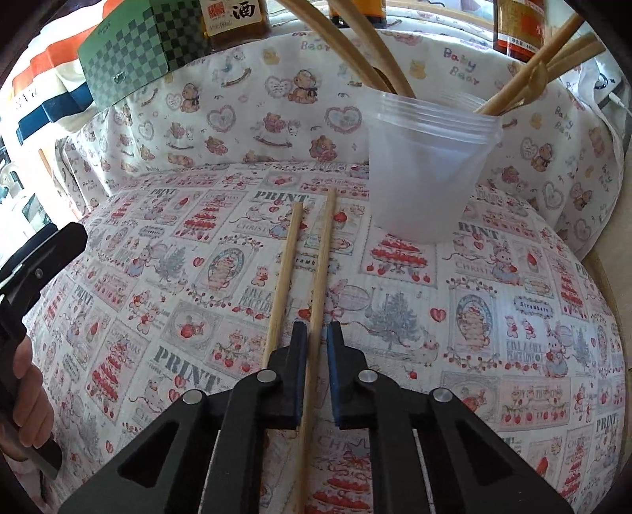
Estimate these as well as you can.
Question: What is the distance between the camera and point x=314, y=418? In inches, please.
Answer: 4.2 inches.

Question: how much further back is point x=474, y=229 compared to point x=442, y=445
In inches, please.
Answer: 5.1 inches.

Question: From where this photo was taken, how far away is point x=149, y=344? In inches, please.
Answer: 5.3 inches.

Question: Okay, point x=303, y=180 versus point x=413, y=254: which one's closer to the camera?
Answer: Point x=413, y=254.

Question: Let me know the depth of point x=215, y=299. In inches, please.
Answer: 6.1 inches.

